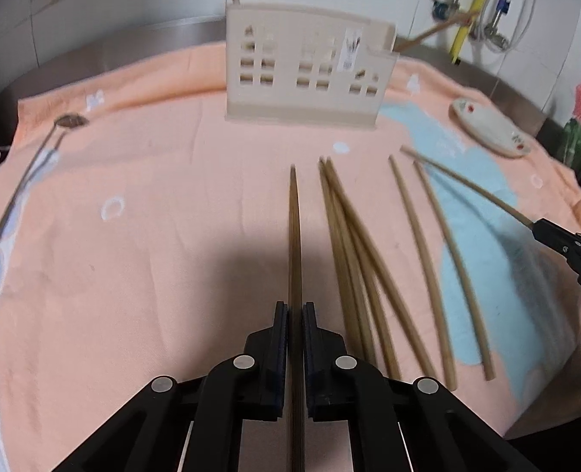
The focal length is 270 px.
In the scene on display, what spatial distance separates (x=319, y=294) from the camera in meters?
0.168

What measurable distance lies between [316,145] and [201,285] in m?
0.190

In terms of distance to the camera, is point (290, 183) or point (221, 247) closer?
point (221, 247)

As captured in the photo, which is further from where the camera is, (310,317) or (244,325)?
(244,325)

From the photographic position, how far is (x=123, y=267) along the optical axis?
16.1 cm

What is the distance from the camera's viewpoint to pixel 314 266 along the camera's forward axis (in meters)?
0.180

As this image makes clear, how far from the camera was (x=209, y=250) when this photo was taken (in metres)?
0.179

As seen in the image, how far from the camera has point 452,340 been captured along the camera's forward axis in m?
0.153

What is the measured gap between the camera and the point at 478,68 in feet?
1.321

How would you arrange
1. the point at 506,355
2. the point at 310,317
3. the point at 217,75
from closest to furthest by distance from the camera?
the point at 310,317 < the point at 506,355 < the point at 217,75

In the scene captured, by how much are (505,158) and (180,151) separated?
510mm

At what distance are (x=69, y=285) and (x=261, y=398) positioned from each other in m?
0.176

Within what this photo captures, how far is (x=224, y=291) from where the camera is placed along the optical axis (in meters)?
0.161

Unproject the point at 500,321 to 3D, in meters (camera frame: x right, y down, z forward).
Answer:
(0.179, 0.072, 0.164)

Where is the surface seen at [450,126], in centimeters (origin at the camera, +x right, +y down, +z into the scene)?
(28.4, -19.8, 38.2)

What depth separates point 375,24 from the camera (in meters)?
0.240

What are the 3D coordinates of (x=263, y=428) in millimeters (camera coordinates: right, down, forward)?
(-15, 103, 114)

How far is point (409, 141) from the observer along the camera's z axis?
31.2cm

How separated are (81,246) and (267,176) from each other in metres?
0.173

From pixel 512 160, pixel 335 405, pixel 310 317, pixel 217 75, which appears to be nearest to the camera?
pixel 335 405

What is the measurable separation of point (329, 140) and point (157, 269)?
219mm

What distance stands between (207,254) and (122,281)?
0.215ft

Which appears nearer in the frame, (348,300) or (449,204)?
(348,300)
